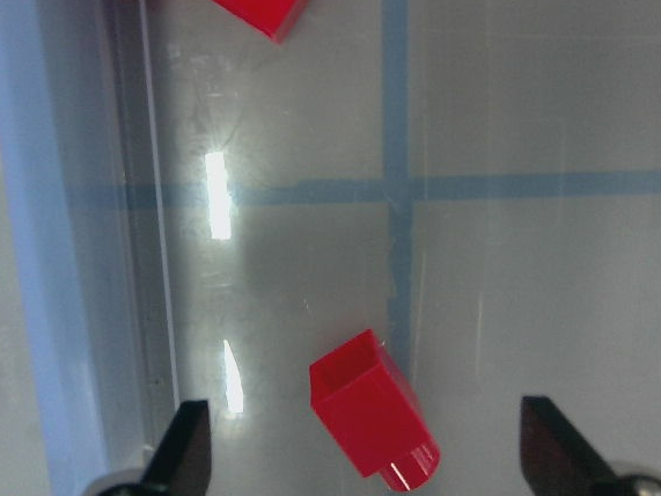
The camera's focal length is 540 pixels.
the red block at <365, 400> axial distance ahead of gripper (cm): 3.3
